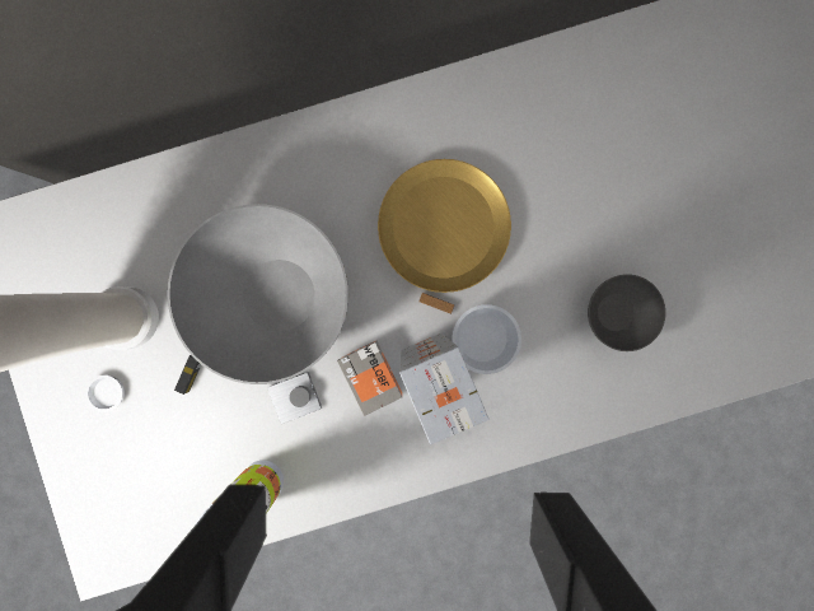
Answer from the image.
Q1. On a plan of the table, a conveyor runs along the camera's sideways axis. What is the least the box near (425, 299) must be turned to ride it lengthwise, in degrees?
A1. 21°

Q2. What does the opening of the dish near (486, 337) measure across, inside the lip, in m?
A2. 0.09m

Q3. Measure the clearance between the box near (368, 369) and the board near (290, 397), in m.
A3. 0.05m

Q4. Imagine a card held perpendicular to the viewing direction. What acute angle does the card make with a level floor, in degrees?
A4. 0°

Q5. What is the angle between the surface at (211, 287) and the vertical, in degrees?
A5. 44°

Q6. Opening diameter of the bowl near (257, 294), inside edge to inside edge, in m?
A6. 0.22m

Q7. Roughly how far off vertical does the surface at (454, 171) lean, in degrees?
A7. 60°

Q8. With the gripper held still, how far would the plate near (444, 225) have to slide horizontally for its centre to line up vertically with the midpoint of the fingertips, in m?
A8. 0.18m

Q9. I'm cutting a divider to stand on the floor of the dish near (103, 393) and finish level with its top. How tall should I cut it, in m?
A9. 0.01m

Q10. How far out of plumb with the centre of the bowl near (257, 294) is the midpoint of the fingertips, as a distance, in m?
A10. 0.19m

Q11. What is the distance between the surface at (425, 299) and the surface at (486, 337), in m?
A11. 0.10m

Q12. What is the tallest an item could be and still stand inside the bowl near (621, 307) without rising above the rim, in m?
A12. 0.03m

